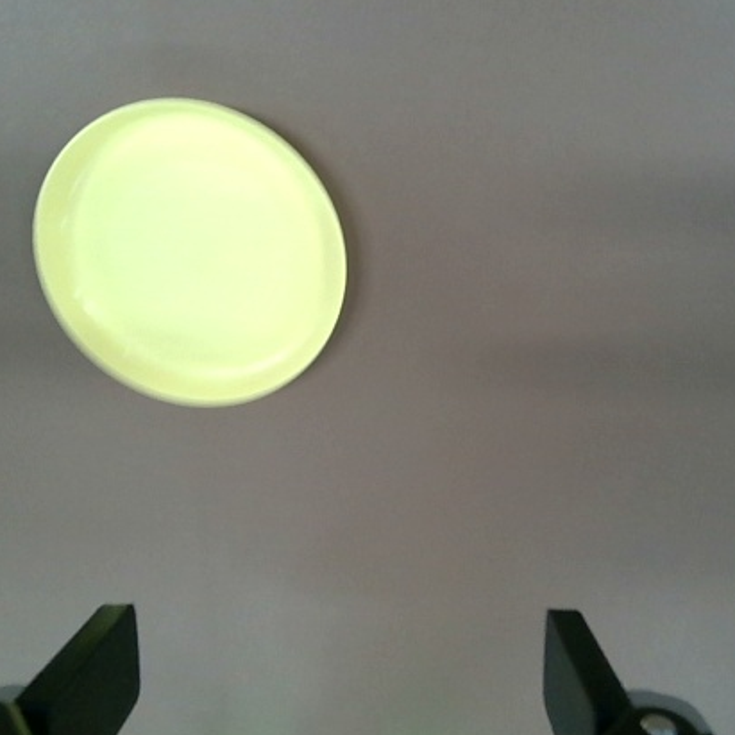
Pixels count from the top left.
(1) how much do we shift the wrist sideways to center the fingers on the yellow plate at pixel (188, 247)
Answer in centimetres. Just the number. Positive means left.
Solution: +11.3
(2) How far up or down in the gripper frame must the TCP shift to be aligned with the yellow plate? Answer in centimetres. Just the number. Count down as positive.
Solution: -10.7
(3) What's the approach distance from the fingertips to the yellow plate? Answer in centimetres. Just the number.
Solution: 27.6
